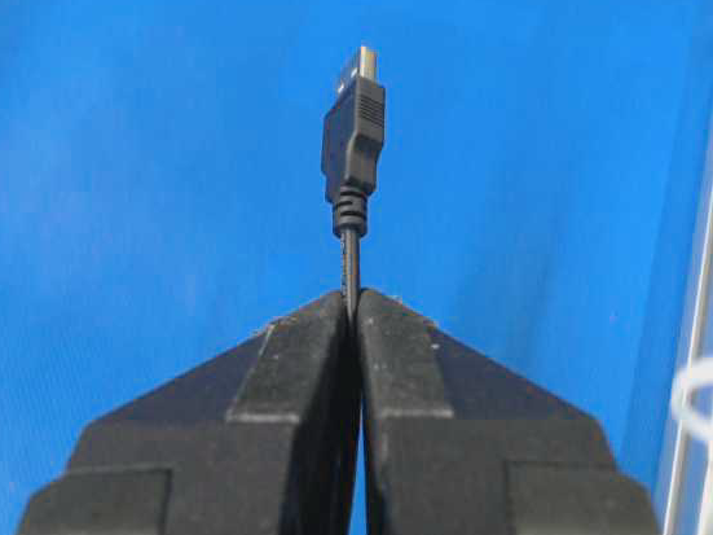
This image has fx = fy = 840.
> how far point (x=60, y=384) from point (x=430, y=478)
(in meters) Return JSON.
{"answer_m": 0.154}
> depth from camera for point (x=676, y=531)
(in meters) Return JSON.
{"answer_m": 0.188}
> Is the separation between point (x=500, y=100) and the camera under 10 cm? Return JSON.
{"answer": false}
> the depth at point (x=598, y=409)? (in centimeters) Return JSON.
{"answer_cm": 21.7}
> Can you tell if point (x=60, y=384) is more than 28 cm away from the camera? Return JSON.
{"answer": false}
